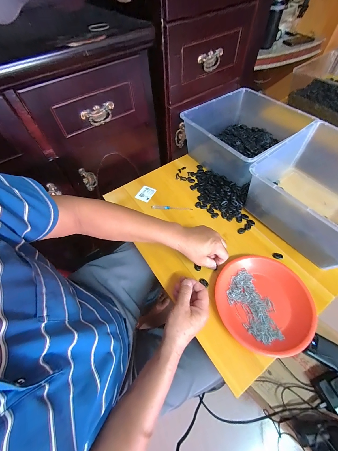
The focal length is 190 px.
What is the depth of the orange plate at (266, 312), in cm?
40.4
